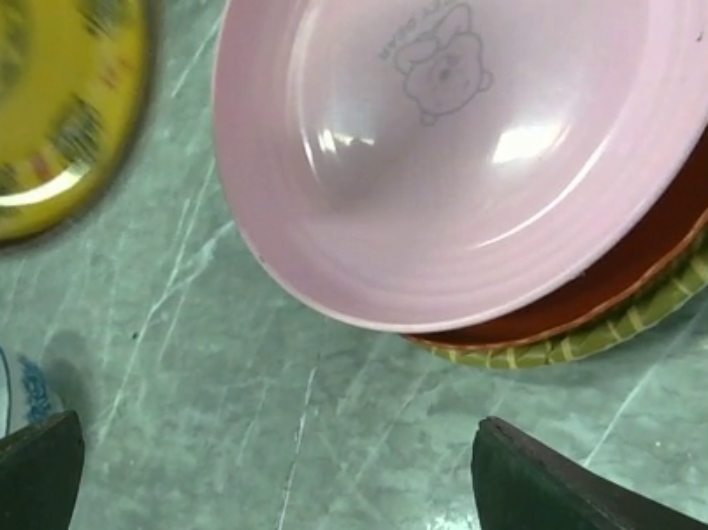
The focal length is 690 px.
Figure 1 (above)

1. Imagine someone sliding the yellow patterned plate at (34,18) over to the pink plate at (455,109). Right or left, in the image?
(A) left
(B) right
(B) right
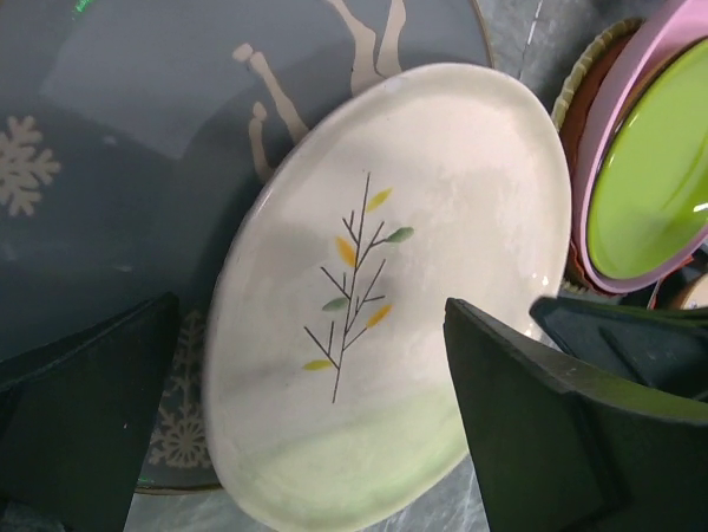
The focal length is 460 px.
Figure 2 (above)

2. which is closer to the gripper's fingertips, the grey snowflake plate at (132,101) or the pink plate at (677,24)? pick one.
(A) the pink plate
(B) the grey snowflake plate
(B) the grey snowflake plate
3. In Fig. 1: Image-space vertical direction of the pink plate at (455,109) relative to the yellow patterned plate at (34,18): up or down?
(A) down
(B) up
(A) down
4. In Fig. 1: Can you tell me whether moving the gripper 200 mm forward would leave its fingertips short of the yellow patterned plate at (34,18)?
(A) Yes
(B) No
(B) No
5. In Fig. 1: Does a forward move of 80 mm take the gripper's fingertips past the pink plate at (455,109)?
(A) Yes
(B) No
(B) No
